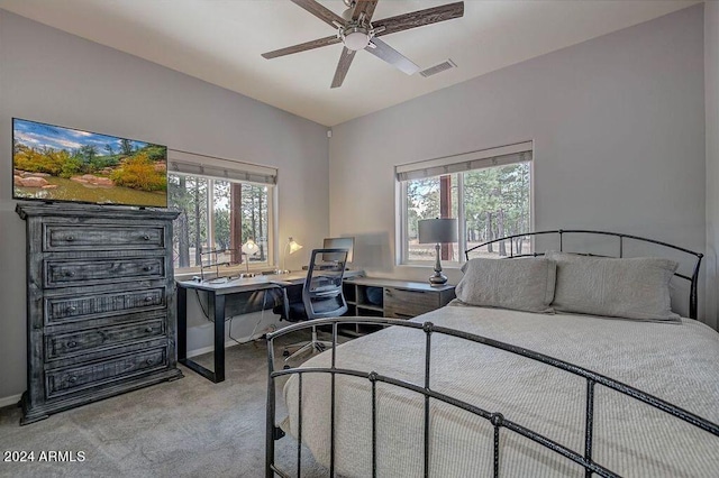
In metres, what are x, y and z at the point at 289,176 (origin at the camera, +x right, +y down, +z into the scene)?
(-0.89, -0.79, 4.23)

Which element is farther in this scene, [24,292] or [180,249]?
[180,249]

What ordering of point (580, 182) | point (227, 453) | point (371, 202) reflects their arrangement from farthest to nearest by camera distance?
point (371, 202)
point (580, 182)
point (227, 453)

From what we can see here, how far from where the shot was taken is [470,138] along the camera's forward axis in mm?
3395

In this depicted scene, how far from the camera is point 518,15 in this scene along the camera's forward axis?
2.40 meters

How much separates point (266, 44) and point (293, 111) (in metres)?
1.45

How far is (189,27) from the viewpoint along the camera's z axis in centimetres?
253

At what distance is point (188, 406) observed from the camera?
2.29 meters

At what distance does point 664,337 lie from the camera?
1672mm

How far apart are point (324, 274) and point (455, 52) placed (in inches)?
89.1

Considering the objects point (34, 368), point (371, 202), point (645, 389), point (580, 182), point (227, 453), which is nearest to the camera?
point (645, 389)

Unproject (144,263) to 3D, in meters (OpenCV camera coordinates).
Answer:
(-1.69, 0.19, 2.63)

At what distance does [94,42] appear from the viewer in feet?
8.96

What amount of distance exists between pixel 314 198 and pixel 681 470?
4.18 meters

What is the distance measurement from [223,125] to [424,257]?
2.65 metres

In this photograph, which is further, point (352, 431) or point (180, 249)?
point (180, 249)

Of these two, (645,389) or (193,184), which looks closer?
(645,389)

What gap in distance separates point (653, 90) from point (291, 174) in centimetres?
353

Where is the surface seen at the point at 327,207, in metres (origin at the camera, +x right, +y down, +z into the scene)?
(-0.45, -0.45, 4.71)

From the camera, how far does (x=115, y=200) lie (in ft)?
9.00

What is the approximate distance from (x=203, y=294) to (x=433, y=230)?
7.73 feet

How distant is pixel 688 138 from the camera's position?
236cm

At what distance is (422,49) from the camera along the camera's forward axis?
2836 millimetres
